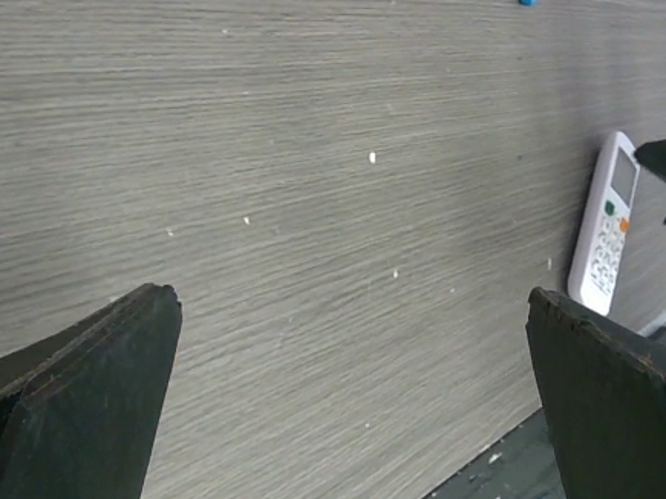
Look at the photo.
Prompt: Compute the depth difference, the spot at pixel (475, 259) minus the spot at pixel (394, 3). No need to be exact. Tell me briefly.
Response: Around 53 millimetres deeper.

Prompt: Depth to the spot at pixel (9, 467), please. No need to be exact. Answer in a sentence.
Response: It's about 82 millimetres away.

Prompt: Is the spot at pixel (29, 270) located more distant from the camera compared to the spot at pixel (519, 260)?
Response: Nope

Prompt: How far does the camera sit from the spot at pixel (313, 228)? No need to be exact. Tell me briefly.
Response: Estimated at 278 millimetres.

